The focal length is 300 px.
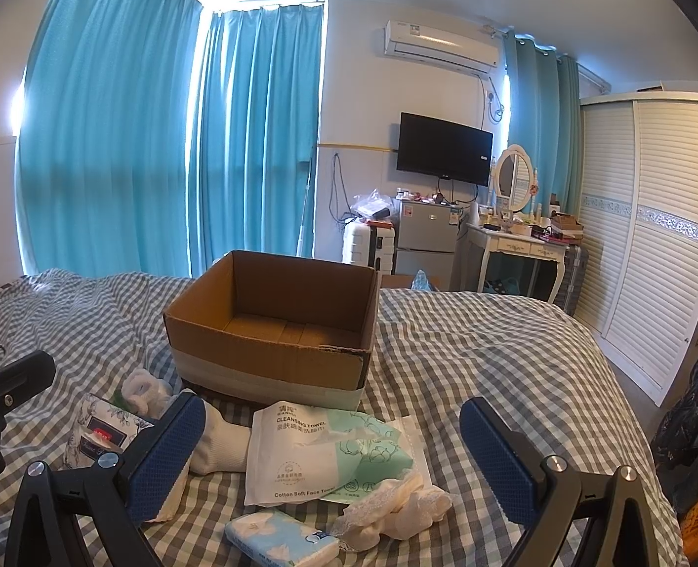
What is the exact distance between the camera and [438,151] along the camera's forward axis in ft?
6.33

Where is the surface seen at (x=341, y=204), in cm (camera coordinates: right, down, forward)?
(-5.2, -55.6, 209.0)

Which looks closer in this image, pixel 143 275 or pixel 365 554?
pixel 365 554

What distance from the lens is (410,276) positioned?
6.194 ft

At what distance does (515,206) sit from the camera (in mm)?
2024

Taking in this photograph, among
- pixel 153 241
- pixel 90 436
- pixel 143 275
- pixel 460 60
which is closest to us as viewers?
pixel 90 436

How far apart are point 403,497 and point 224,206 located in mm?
2215

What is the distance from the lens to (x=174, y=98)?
142.1cm

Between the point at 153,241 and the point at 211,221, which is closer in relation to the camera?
the point at 153,241

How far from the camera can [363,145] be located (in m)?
1.97

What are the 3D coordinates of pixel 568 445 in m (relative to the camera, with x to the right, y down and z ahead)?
(0.198, 0.136, 0.189)

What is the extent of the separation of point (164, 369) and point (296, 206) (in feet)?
6.31

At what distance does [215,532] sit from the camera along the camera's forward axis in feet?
0.53

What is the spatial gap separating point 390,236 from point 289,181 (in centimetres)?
85.3

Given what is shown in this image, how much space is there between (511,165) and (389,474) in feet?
7.66

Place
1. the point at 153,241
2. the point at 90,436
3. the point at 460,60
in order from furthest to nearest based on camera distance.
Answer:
the point at 460,60
the point at 153,241
the point at 90,436

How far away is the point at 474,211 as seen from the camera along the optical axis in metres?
2.01

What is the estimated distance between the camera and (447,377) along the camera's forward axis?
366 mm

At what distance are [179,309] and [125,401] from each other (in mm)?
120

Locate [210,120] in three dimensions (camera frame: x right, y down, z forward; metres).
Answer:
(-0.980, -1.210, 1.830)

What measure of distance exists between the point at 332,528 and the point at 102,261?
1.44 metres

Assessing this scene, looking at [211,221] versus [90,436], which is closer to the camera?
[90,436]

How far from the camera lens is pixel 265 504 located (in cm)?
18.3
